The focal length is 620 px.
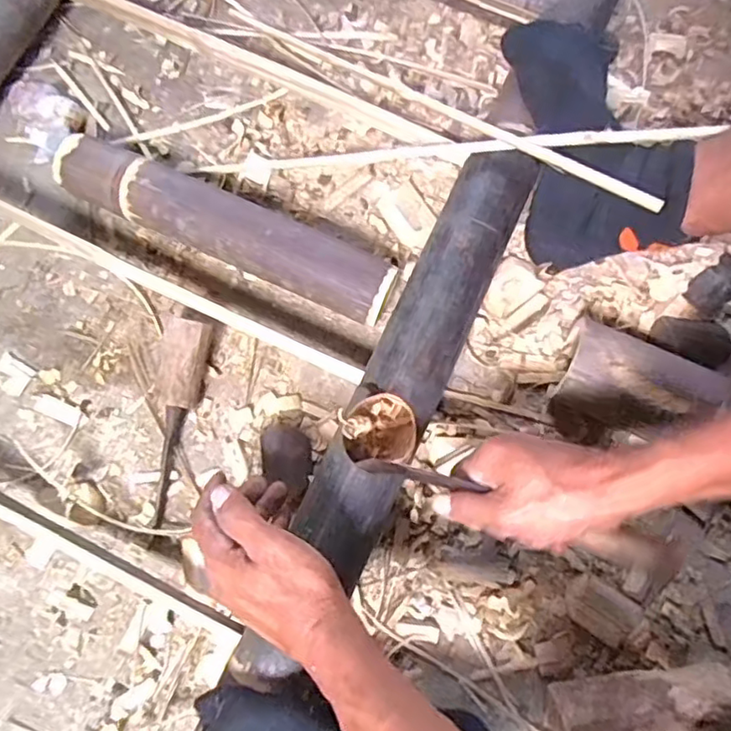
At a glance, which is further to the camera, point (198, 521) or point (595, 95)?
point (595, 95)

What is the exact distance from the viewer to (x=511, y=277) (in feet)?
1.92

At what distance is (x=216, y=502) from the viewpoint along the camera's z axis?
429mm

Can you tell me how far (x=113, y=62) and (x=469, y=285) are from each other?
1.446 feet

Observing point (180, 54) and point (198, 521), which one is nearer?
point (198, 521)

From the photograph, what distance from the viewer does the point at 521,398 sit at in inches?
22.50

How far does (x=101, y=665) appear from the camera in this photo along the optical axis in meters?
0.52

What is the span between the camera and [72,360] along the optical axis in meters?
0.57

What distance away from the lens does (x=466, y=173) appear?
54.7cm

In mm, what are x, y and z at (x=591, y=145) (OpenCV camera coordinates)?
(186, -181, 509)

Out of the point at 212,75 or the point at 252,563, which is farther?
the point at 212,75

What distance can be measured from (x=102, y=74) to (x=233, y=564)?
0.52 m

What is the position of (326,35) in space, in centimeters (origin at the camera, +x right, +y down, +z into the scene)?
(-4.0, -34.3, 64.1)

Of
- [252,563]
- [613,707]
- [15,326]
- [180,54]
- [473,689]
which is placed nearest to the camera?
[252,563]

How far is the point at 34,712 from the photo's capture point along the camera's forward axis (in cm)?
51.2

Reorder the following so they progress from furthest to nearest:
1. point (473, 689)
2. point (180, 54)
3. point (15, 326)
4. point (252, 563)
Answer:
point (180, 54), point (15, 326), point (473, 689), point (252, 563)

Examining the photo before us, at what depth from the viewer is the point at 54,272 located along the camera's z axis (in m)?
0.59

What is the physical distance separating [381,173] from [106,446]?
367 millimetres

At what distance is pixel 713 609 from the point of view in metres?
0.54

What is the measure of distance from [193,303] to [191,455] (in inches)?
5.40

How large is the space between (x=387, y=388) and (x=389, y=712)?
23.6 centimetres

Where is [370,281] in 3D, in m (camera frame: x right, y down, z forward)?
(0.005, -0.073, 0.533)

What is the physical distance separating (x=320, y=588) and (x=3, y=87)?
1.927ft
